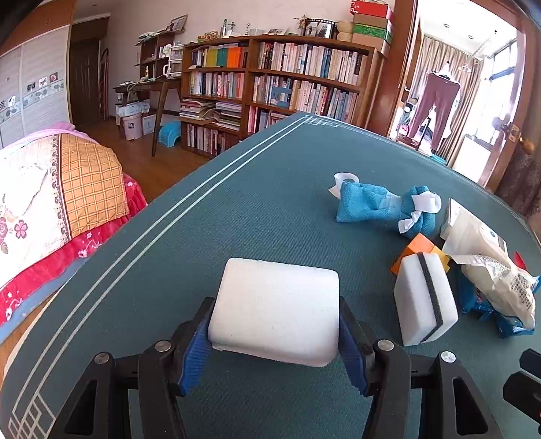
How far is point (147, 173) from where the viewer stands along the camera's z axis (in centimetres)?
168.9

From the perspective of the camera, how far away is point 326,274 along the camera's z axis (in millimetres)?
107

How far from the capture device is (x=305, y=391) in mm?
96

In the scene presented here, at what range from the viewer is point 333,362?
0.111 metres

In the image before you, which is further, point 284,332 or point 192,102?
point 192,102

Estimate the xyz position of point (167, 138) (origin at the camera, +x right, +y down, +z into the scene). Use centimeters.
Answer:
(-105.9, -86.4, 206.0)

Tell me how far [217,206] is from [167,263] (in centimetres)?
7.9

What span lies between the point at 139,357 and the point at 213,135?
196.9 centimetres

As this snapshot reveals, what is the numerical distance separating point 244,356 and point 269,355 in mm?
36

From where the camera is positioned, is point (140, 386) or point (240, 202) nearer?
point (140, 386)

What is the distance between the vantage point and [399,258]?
0.161m

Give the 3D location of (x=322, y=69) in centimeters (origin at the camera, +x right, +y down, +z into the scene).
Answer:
(29.5, -90.6, 110.3)

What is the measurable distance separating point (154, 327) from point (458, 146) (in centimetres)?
468.2

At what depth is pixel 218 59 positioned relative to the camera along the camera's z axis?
58.09 inches

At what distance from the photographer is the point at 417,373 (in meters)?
0.054

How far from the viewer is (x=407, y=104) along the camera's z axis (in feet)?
7.369

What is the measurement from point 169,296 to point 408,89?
132.69 inches

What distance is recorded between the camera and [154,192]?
1.480 m

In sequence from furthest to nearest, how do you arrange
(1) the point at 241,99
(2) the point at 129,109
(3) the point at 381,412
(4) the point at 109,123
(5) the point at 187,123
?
(4) the point at 109,123 → (2) the point at 129,109 → (5) the point at 187,123 → (1) the point at 241,99 → (3) the point at 381,412

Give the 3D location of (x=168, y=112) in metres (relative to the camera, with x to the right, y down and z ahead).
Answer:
(-1.095, -1.180, 2.063)

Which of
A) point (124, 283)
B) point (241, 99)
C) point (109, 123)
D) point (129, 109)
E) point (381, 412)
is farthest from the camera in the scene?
point (109, 123)

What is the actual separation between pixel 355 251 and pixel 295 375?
0.118 meters

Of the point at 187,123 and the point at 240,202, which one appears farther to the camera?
the point at 187,123
